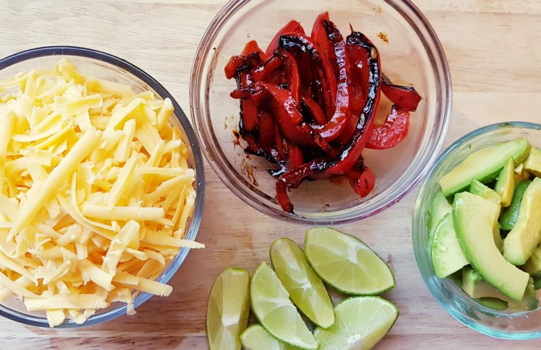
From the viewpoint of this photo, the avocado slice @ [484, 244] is 43.2 cm away.
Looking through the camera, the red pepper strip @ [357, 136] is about 44.5 cm away.
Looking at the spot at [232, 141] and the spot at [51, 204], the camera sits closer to the spot at [51, 204].
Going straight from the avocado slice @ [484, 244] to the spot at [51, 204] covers 21.8 cm.
